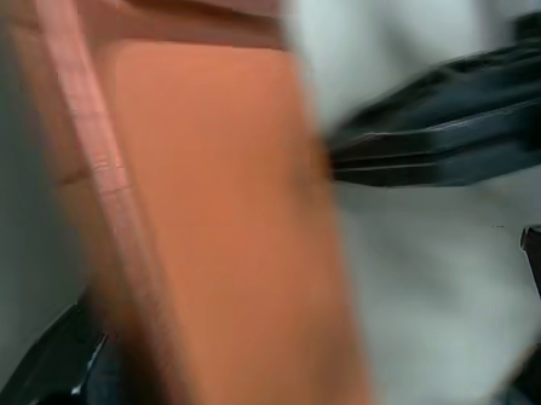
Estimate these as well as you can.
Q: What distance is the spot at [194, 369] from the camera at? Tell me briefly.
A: Roughly 6.7 cm.
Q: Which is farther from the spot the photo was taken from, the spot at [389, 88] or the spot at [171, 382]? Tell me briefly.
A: The spot at [389, 88] lies farther out.
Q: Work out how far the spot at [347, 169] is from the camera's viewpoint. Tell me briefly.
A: The spot at [347, 169] sits about 11.4 cm away.
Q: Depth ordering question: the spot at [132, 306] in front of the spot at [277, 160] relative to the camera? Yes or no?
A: yes
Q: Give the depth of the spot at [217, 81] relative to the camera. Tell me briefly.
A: The camera is 8.0 cm from the spot at [217, 81].
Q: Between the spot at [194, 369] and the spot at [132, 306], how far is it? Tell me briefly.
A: Close to 1.3 cm.
